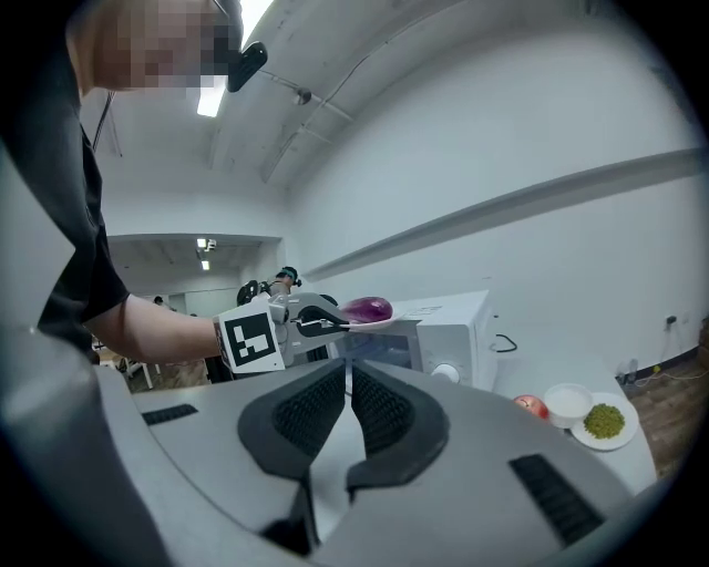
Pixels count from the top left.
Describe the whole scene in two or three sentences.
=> A fisheye view shows a plain white-walled room with a person in a dark top on the left, whose arm reaches toward a gripper with a black-and-white marker. Near it are a shiny purple item and a white box-shaped appliance. On a white table to the right are a red round fruit, a white bowl and a plate of something green, with the camera's own gripper jaws in the foreground.
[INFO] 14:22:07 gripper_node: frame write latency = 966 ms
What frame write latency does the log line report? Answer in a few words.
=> 966 ms
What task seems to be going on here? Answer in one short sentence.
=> Someone seems to be using a hand-held gripper to handle a purple item by a white appliance.
I'm trying to figure out if the microwave at [450, 327] or the eggplant at [367, 310] is closer to the camera. Which?
=> the microwave
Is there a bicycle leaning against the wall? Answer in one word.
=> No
Depth estimate for pixel [258, 261], please.
=> around 4.14m
